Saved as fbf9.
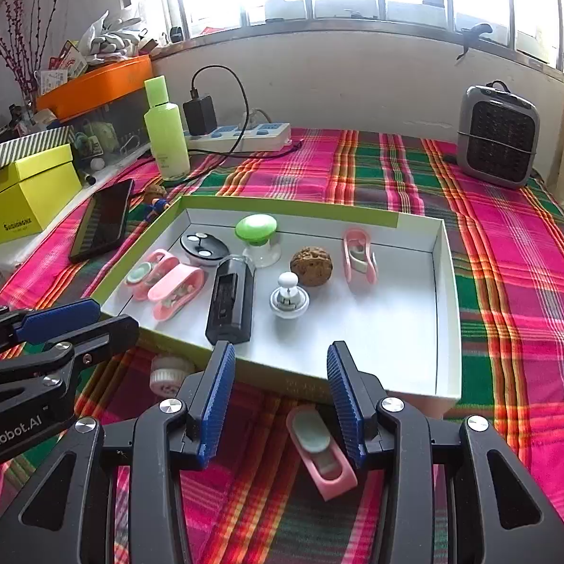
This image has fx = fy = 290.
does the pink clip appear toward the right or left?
Left.

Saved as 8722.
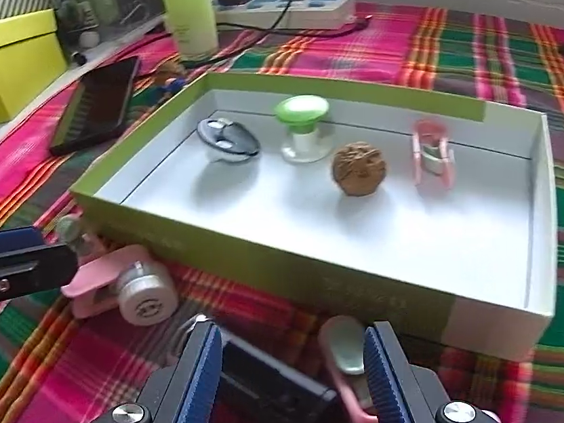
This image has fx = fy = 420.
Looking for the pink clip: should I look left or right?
Right.

